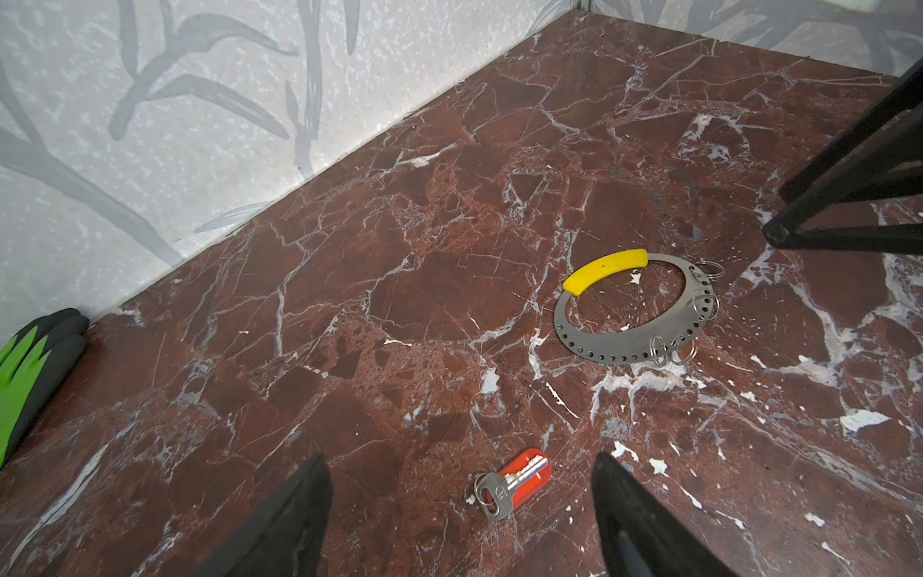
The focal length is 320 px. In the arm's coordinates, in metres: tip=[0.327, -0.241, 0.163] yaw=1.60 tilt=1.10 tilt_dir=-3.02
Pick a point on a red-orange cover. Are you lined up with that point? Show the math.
Red-orange cover: pixel (526, 490)
Going straight down, the gripper lands at: (496, 510)
Error right in the picture ≈ 0.021 m
Error up in the picture ≈ 0.010 m
Picture right, in the arm's axes = (cos(yaw), sin(yaw)) = (cos(1.60), sin(1.60)) = (-0.029, 1.000)
Picture up, in the arm's axes = (-sin(yaw), cos(yaw)) = (-1.000, -0.029)
Move = error right × picture right + error up × picture up = 0.021 × (-0.029, 1.000) + 0.010 × (-1.000, -0.029) = (-0.011, 0.021) m
Target = tip + move = (0.327, -0.241) + (-0.011, 0.021) = (0.316, -0.220) m
Length of the move = √((-0.011)² + 0.021²) = 0.024 m
Lined up (within 0.02 m)? 0.024 ≥ 0.02, so no
